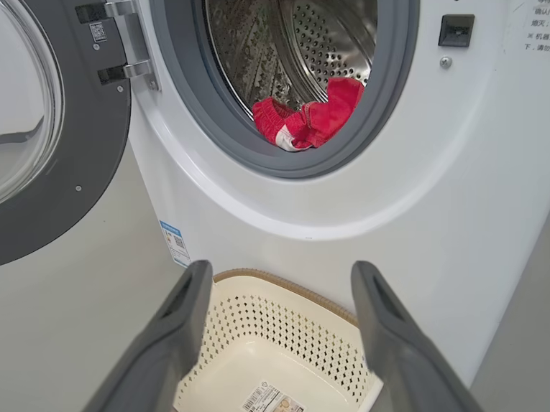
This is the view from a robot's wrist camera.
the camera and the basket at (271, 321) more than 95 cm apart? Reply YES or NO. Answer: NO.
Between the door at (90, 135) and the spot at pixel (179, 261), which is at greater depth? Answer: spot at pixel (179, 261)
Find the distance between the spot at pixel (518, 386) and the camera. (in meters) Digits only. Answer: 0.482
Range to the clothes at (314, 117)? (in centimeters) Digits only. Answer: 46.7
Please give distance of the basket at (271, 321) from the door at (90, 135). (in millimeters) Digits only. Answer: 377
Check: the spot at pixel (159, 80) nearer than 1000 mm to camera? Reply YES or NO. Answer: YES.
